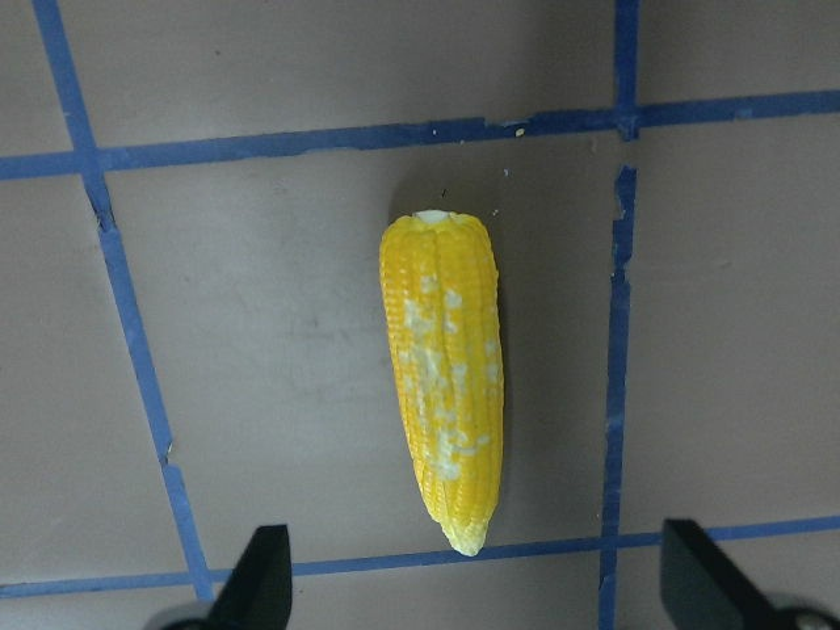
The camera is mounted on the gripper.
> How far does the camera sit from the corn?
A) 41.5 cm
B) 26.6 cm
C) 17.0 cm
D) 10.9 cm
B
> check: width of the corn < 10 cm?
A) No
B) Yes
B
